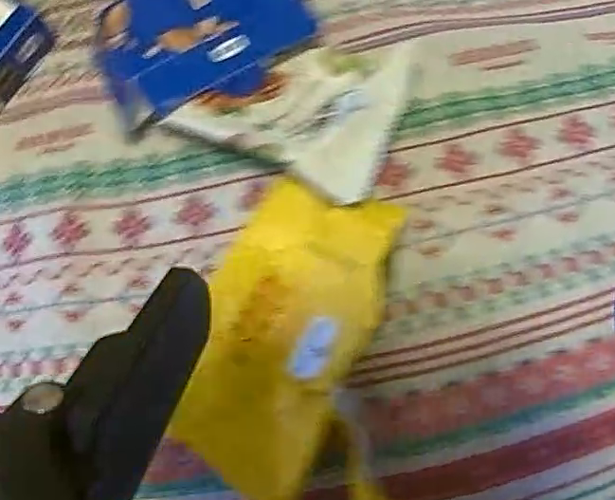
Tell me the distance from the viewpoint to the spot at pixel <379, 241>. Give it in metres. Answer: 0.206 meters
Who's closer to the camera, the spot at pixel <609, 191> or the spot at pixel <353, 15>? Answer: the spot at pixel <609, 191>
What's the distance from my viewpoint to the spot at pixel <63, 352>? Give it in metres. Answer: 0.220 meters
